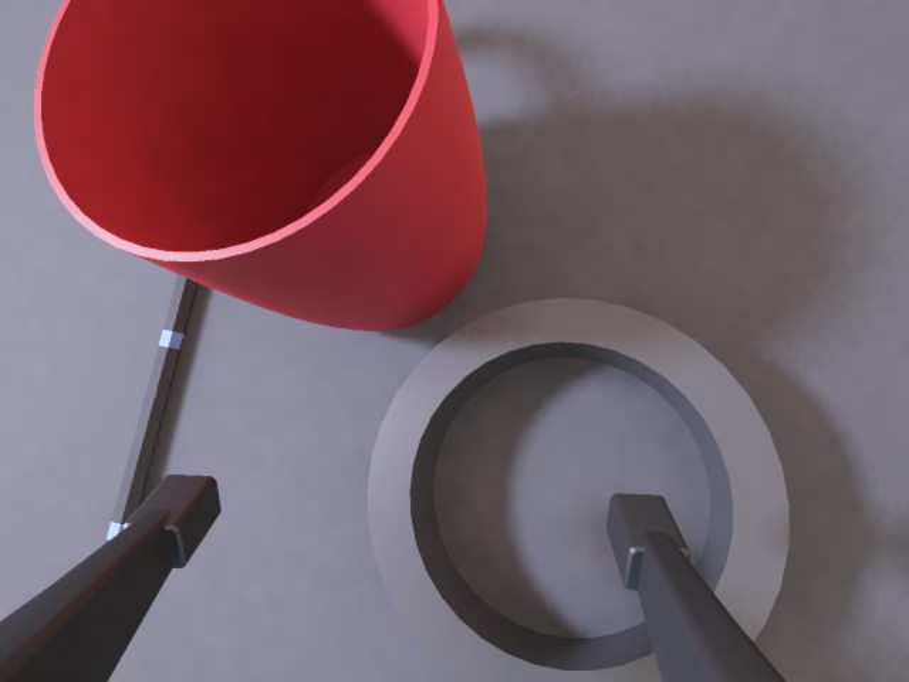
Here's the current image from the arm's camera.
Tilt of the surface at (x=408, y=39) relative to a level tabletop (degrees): 87
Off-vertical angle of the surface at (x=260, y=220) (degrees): 9
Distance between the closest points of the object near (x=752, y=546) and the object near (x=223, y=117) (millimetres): 11
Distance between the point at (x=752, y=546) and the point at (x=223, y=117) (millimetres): 168
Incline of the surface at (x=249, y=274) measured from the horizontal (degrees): 90
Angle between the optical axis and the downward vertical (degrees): 17
